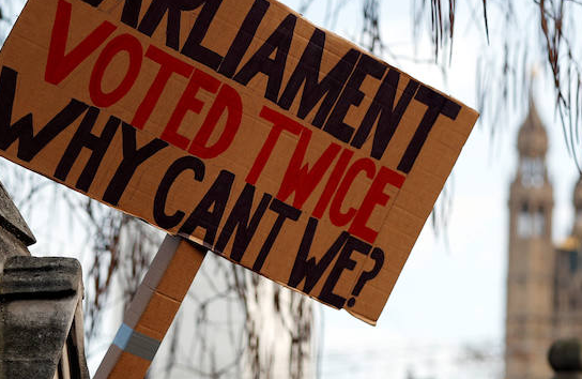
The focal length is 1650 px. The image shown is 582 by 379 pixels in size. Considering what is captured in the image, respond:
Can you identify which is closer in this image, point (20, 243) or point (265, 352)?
point (20, 243)

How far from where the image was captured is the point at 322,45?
3.36 meters

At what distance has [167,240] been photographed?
3.29 m

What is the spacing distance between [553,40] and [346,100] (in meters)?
0.44

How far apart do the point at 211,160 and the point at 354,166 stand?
0.97 ft

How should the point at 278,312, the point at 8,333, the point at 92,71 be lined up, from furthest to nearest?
the point at 278,312 → the point at 92,71 → the point at 8,333

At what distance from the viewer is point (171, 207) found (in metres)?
3.25

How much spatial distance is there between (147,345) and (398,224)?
563mm

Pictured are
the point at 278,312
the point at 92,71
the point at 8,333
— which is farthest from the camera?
the point at 278,312

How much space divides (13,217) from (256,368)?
1.82 meters

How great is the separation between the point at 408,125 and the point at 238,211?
40cm

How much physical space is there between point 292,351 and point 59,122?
51.4 inches

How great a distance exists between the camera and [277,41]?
10.9 ft

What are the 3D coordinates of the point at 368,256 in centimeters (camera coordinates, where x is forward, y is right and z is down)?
(337, 16, 14)

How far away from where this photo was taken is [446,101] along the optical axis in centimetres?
343

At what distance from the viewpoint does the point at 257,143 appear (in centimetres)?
328

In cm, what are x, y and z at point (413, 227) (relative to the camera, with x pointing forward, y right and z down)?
(337, 25, 8)

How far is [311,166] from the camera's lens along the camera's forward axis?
3320 millimetres

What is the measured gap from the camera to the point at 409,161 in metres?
3.38

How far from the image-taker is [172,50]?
3274 mm

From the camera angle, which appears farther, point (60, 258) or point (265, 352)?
point (265, 352)

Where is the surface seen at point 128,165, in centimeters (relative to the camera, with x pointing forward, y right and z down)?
(326, -32, -5)

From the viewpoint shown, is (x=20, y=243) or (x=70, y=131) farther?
(x=70, y=131)
